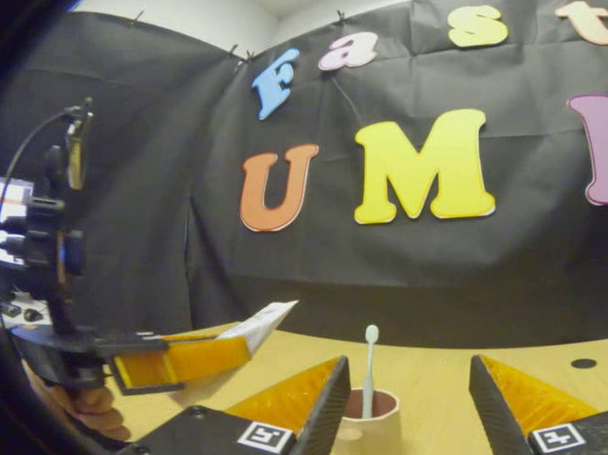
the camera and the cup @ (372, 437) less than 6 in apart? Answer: no
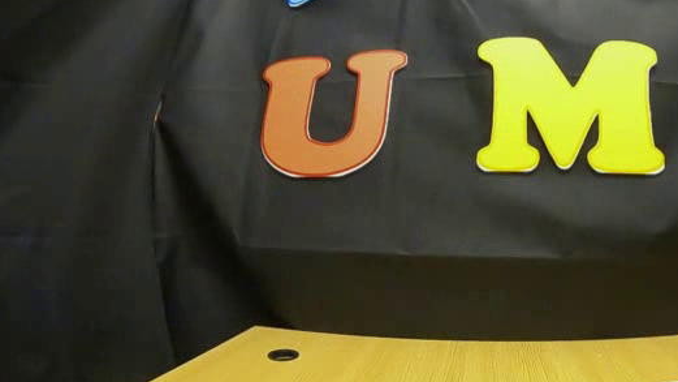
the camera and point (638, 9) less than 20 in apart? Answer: no
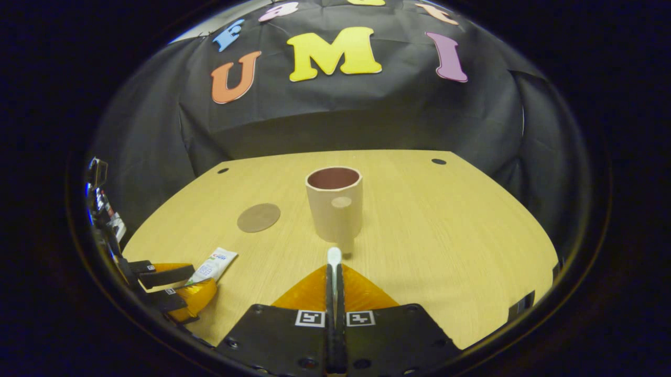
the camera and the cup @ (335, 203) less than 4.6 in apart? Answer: no
